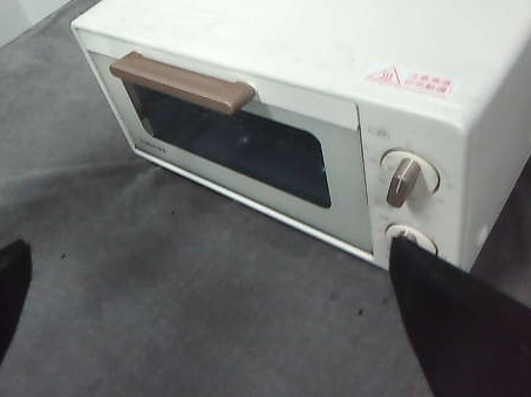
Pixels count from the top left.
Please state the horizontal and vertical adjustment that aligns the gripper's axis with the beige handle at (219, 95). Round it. right: 1cm, down: 4cm
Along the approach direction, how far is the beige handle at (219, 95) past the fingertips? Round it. roughly 26cm
